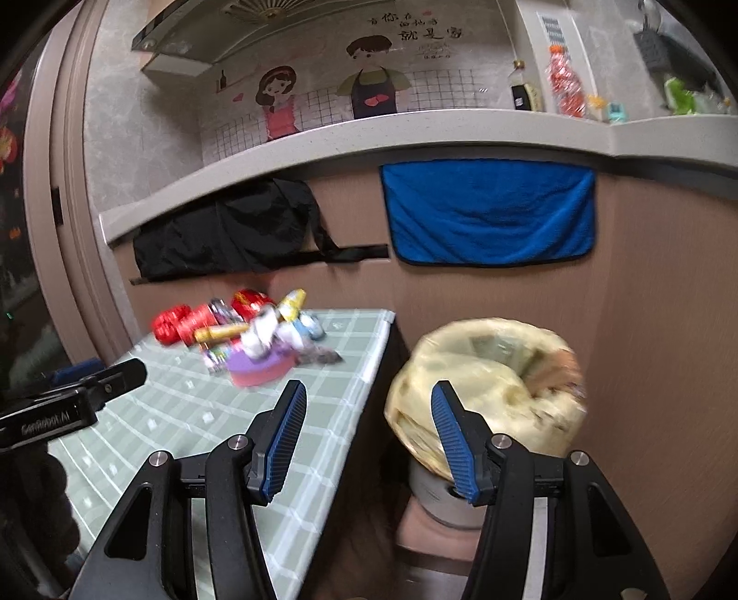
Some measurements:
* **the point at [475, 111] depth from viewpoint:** 31.2 centimeters
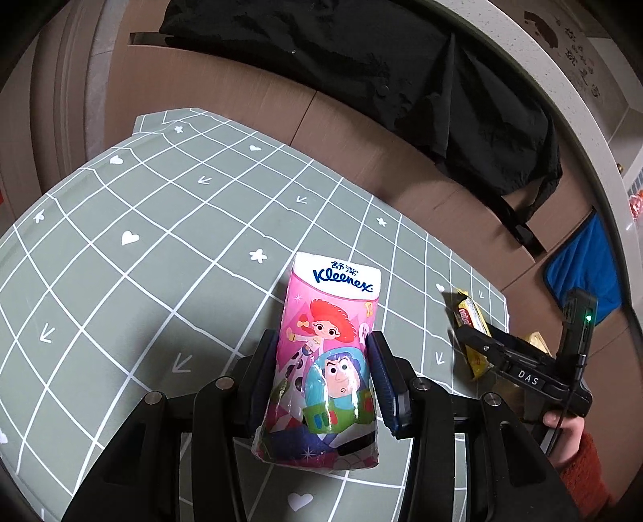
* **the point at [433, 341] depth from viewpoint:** 22.1 centimeters
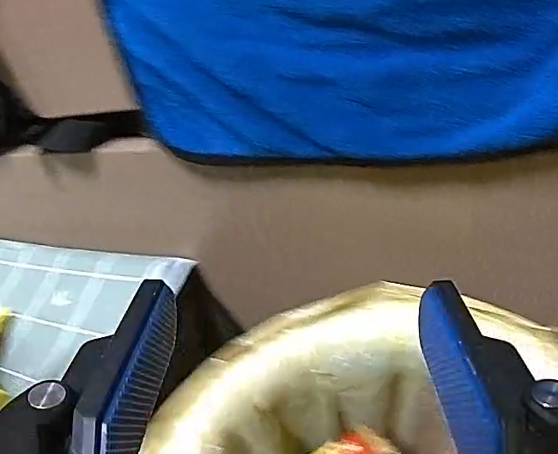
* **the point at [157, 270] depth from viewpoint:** 38.4 centimeters
